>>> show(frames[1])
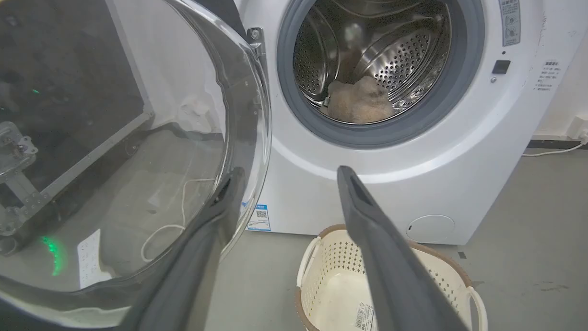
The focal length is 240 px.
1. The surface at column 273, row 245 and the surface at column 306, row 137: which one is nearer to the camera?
the surface at column 306, row 137
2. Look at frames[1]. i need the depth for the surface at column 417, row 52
66.4 cm
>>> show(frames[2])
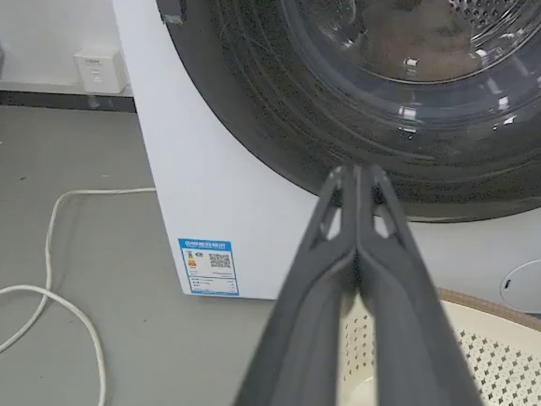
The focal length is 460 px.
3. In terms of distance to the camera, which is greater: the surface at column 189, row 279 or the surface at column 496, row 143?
the surface at column 189, row 279
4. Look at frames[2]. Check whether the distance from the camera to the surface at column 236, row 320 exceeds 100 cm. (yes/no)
no
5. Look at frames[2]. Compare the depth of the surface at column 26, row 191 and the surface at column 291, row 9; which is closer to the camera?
the surface at column 291, row 9
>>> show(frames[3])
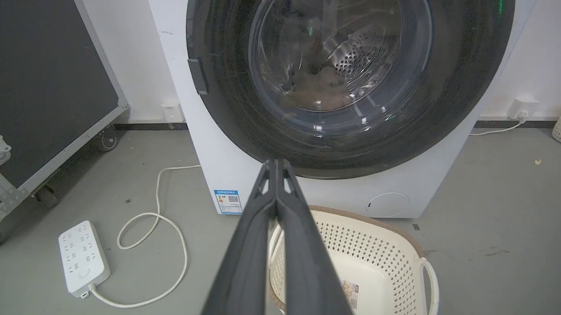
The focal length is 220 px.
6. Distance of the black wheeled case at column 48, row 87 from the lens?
70.1 cm
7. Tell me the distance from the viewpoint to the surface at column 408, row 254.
44.8 cm
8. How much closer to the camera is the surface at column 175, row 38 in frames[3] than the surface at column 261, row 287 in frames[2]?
30.3 cm
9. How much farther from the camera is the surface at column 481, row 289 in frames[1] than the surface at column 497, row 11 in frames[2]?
15.3 cm
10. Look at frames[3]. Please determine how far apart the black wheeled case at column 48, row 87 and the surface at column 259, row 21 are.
84.0 cm
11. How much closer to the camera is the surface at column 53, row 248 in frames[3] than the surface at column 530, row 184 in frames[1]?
17.4 cm
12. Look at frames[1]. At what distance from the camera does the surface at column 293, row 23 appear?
37.2 cm
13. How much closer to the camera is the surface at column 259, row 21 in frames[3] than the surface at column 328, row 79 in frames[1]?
42.8 cm
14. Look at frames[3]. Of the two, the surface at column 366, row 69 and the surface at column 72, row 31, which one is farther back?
the surface at column 72, row 31
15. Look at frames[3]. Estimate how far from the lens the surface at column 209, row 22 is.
32.4 cm
